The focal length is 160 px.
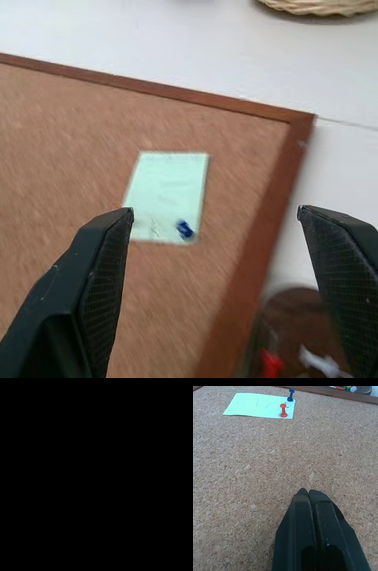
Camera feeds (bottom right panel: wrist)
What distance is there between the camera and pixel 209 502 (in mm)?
106

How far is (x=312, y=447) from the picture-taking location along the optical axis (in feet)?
0.461

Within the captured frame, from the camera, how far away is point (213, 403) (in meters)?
0.196

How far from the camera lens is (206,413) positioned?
0.180 metres

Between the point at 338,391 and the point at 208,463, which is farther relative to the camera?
the point at 338,391

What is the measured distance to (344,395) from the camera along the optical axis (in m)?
0.204

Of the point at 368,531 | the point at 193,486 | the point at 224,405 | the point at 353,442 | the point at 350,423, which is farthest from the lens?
the point at 224,405

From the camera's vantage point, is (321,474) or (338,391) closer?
(321,474)

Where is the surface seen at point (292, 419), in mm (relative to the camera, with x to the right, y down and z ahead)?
(7, -63, 171)

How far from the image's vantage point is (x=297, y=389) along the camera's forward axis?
22.0 cm

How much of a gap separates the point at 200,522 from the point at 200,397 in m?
0.176

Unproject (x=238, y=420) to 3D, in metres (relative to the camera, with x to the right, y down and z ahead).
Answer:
(-0.048, -0.060, 0.171)

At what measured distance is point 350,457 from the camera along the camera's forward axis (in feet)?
0.430

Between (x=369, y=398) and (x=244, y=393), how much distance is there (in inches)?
6.32

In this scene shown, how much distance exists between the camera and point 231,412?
18.1 centimetres

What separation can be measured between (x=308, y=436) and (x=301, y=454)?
0.086ft

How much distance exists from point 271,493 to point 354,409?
0.486 ft

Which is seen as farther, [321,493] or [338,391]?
[338,391]

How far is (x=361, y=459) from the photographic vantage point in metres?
0.130

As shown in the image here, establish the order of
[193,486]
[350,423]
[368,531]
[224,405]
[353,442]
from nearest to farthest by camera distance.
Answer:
[368,531] < [193,486] < [353,442] < [350,423] < [224,405]

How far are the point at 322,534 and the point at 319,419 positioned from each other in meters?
0.140

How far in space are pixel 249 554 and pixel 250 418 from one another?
0.136 meters

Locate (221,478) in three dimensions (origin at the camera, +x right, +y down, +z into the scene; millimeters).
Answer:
(-46, 0, 119)
